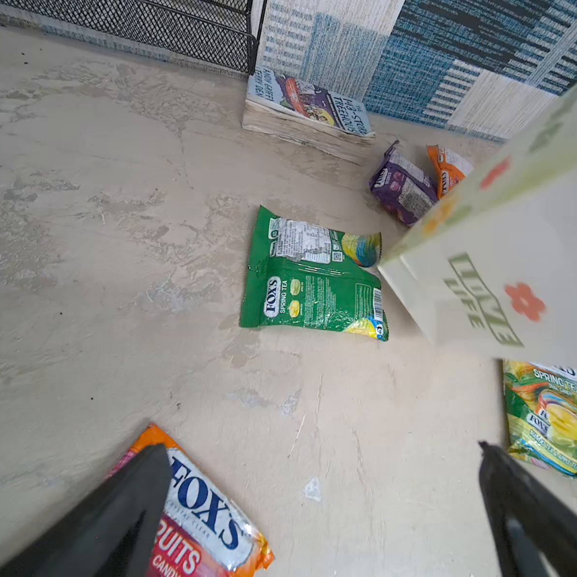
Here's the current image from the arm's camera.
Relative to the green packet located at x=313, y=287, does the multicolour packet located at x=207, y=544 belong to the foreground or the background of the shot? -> The foreground.
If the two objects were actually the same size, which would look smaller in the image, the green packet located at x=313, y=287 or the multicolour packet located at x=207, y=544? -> The green packet.
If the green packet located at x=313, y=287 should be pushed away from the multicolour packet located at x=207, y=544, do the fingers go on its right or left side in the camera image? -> Left.
